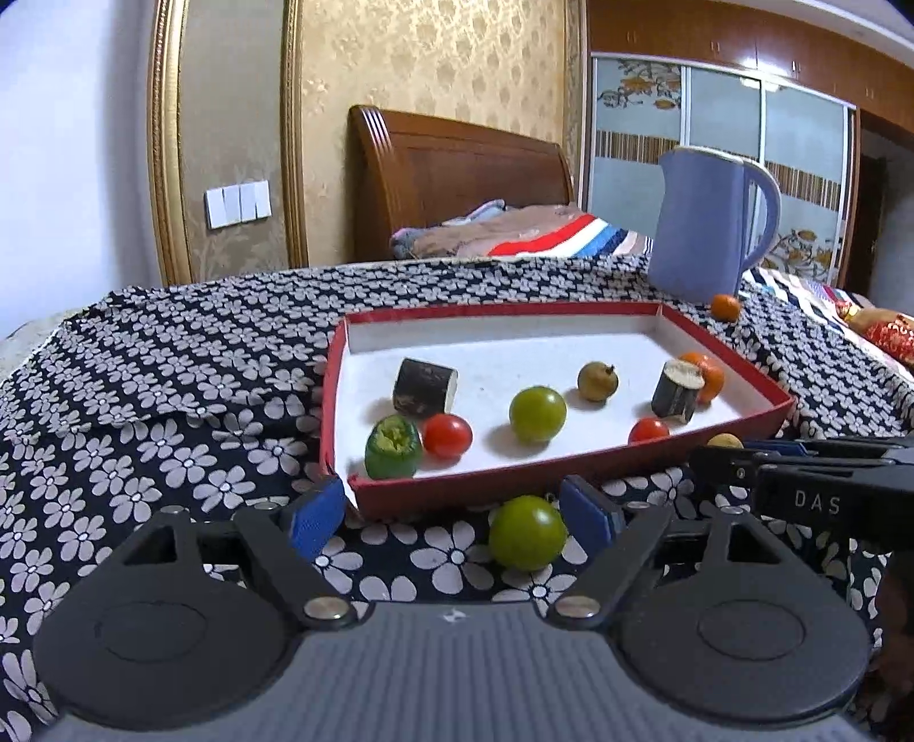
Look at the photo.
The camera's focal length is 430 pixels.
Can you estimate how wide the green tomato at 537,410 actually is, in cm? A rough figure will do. about 3 cm
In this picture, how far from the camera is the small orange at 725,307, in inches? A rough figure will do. about 19 in
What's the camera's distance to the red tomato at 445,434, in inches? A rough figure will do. about 9 in
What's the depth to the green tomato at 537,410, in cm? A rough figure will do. about 24 cm
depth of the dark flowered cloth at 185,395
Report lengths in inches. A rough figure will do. about 12 in
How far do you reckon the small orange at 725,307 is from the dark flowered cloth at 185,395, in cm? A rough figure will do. about 61 cm
